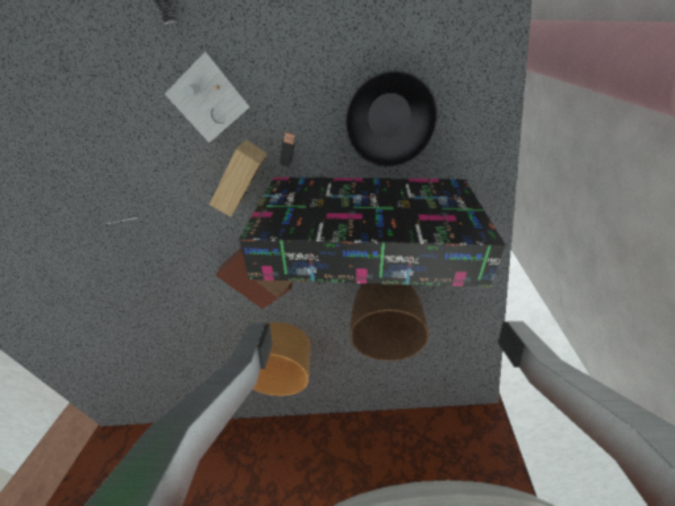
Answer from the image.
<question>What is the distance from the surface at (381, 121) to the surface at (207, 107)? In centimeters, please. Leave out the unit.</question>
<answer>21.1</answer>
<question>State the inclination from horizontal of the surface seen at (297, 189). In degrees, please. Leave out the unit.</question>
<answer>90</answer>
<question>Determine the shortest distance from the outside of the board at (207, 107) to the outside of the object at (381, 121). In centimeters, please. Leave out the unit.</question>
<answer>11.7</answer>
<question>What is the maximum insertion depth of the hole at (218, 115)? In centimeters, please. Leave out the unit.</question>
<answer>0.6</answer>
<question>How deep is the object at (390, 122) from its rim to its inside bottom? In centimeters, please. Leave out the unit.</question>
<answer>2.9</answer>
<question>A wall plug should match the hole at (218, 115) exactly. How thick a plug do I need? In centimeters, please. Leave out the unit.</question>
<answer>1.9</answer>
